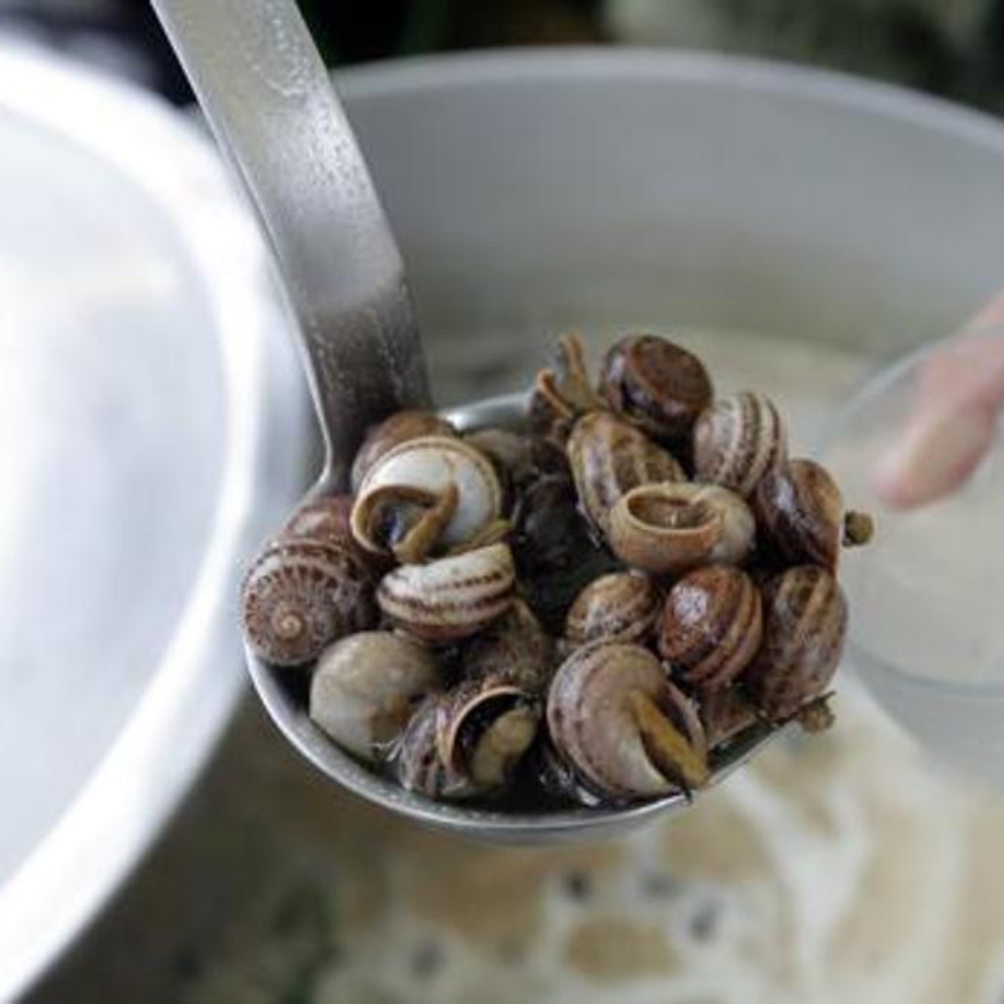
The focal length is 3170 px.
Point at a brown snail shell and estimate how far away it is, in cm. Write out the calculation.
Location: (624, 722)
Edge pixels: (566, 662), (686, 788)
Span in the image = sqrt((686 - 566)^2 + (788 - 662)^2) = 174 px
True span: about 2.7 cm
Distance = focal length * true span / span in the image = 3170 * 2.7 / 174 = 49.2 cm
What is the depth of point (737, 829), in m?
0.715
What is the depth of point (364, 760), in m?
0.517
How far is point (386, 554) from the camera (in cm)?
51.4
